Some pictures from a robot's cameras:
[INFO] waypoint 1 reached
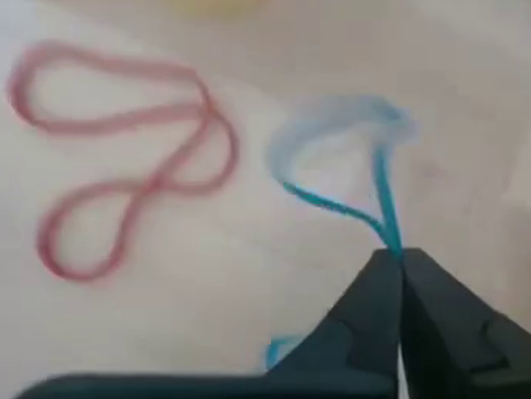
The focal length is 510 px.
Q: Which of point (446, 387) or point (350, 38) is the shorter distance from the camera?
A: point (446, 387)
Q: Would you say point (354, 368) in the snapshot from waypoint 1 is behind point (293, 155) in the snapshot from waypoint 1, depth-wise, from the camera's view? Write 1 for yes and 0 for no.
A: 0
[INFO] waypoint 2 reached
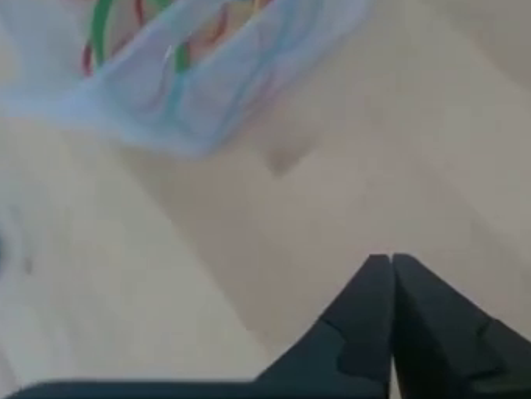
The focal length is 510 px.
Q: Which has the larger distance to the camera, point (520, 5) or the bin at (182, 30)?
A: point (520, 5)
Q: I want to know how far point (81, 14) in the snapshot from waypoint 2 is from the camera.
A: 26.0 centimetres
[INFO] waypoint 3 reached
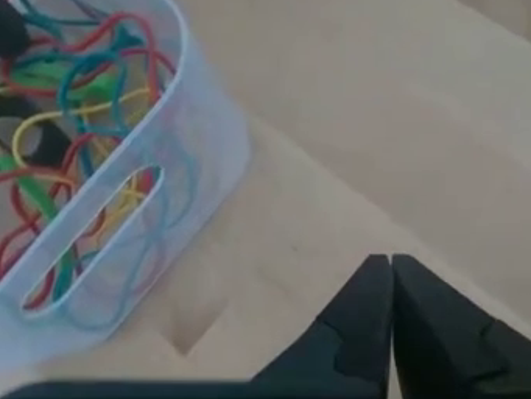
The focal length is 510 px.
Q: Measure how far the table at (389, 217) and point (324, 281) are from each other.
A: 3.6 centimetres
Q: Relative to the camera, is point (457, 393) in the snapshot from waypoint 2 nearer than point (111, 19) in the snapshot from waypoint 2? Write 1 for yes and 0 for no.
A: 1
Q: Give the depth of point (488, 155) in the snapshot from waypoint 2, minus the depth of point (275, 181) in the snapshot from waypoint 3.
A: -3.2 centimetres
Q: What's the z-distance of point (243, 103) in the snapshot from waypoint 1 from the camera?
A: 17.5 centimetres
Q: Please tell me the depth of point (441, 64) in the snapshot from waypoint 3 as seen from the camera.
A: 20.4 centimetres
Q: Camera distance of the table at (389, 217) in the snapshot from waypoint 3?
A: 19.5 centimetres
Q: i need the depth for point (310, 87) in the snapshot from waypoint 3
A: 22.0 centimetres
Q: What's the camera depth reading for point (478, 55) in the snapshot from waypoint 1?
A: 16.6 centimetres
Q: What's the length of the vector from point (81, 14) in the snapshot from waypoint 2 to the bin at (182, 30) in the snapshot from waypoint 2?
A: 13.5 centimetres
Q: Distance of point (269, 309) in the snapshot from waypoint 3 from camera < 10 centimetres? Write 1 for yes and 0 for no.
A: 0
